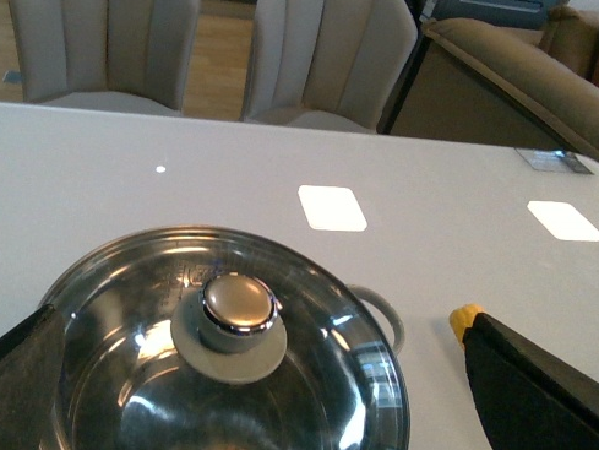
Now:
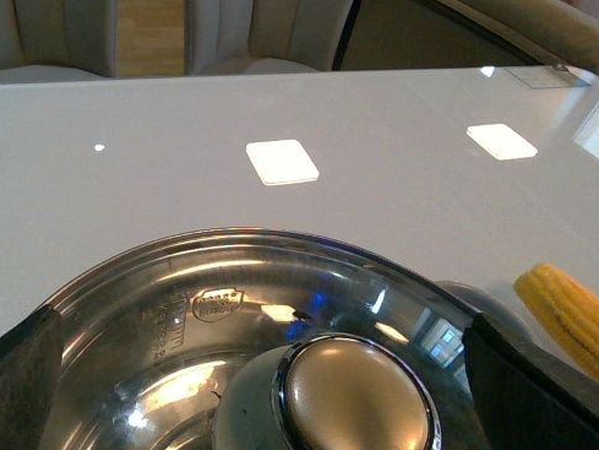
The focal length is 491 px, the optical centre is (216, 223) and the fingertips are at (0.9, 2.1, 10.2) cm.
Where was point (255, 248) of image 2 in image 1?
[236, 244]
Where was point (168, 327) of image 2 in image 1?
[171, 285]
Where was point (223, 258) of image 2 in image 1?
[213, 246]
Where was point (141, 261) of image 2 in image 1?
[159, 237]
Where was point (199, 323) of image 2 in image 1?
[192, 284]
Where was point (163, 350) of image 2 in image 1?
[167, 300]
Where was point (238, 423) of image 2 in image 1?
[186, 311]
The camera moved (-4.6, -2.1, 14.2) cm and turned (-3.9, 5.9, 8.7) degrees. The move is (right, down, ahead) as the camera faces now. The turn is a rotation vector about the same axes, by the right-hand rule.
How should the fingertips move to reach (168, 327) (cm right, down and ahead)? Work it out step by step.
Match in image 1: (171, 285)
Lens distortion: small
Without the rotation = (171, 285) rotated by (3.9, -5.9, -8.7) degrees = (128, 262)
Shift in y = 262 − 327 = -65 px
Pixels from centre = 262 − 223 = 39 px
Depth = (focal length × move down − pixels from centre × move ahead) / shift = (491 × (-2.1) − 39 × 14.2) / (-65) = (-1031.1 − 553.8) / (-65) = -1584.9 / (-65) = 24.4 cm
Right of the camera = (x − centre x) × depth / focal length = (168 − 216) × 24.4 / 491 = -2.4 cm
Down from the camera = (y − centre y) × depth / focal length = (327 − 223) × 24.4 / 491 = 5.2 cm
From the fingertips = (right, down, depth) − fingertips = (-2.4, 5.2, 24.4) − (0.9, 2.1, 10.2) = (-3.3, 3.1, 14.2) cm
Between the fingers? no
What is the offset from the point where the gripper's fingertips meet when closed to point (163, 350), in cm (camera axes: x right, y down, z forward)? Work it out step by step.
Match in image 1: (167, 300)
Lens distortion: small
Without the rotation = (167, 300) rotated by (3.9, -5.9, -8.7) degrees = (126, 277)
Shift in y = 277 − 350 = -73 px
Pixels from centre = 277 − 223 = 54 px
Depth = (focal length × move down − pixels from centre × move ahead) / shift = (491 × (-2.1) − 54 × 14.2) / (-73) = (-1031.1 − 766.8) / (-73) = -1797.9 / (-73) = 24.6 cm
Right of the camera = (x − centre x) × depth / focal length = (163 − 216) × 24.6 / 491 = -2.7 cm
Down from the camera = (y − centre y) × depth / focal length = (350 − 223) × 24.6 / 491 = 6.4 cm
From the fingertips = (right, down, depth) − fingertips = (-2.7, 6.4, 24.6) − (0.9, 2.1, 10.2) = (-3.6, 4.3, 14.4) cm
Between the fingers? no
